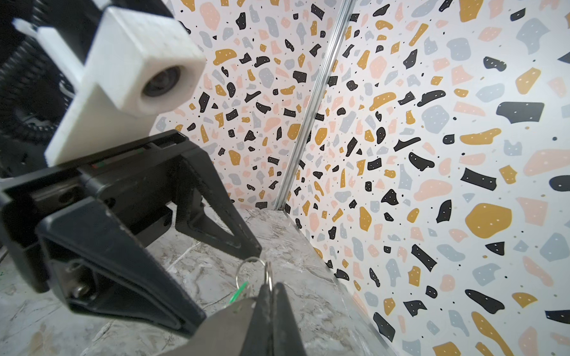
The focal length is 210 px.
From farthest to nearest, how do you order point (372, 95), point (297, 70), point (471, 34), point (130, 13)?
point (297, 70) → point (372, 95) → point (471, 34) → point (130, 13)

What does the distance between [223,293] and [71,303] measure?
1.322ft

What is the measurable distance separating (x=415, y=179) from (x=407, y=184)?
2.1cm

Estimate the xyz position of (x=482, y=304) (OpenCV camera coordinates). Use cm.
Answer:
(35.6, 21.3, 41.7)

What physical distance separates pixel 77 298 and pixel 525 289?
22.67 inches

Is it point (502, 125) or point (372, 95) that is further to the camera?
point (372, 95)

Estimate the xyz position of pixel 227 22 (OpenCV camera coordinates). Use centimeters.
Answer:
(-17.6, -43.9, 62.1)

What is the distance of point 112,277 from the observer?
90mm

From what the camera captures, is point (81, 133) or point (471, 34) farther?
point (471, 34)

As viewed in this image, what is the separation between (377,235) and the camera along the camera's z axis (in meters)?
0.592

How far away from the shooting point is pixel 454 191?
1.527ft

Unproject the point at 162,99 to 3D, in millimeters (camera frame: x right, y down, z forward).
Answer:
(-54, -32, 89)

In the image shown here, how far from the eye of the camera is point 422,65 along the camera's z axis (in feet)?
1.780

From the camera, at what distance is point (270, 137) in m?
0.829

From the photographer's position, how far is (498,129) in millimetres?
422

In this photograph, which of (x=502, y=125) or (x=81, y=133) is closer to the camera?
(x=81, y=133)

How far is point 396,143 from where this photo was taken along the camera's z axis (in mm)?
575

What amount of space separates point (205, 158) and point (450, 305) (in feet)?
1.803

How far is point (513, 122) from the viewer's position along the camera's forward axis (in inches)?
16.05

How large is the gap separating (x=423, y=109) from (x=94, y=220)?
0.628 metres

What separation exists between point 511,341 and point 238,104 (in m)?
0.807

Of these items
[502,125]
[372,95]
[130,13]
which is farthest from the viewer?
[372,95]

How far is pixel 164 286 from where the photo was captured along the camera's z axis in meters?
0.093
